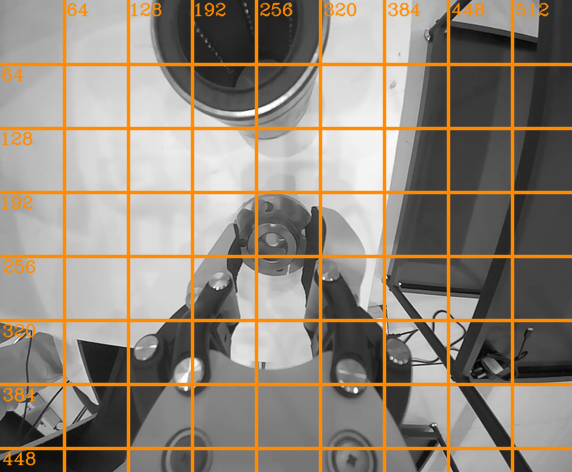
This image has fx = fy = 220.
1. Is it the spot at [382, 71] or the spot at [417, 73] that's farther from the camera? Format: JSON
{"answer": "spot at [417, 73]"}
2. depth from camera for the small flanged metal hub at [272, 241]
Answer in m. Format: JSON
{"answer_m": 0.119}
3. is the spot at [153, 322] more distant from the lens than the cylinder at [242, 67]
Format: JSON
{"answer": true}
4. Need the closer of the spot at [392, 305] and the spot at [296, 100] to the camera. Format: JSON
{"answer": "spot at [296, 100]"}
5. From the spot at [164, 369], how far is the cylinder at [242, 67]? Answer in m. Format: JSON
{"answer_m": 0.145}
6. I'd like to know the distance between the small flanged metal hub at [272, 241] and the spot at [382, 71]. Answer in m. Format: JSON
{"answer_m": 0.112}
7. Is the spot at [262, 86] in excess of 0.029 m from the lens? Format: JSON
{"answer": true}
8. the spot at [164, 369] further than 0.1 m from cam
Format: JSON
{"answer": false}
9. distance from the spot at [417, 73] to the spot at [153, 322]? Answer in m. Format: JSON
{"answer_m": 0.886}
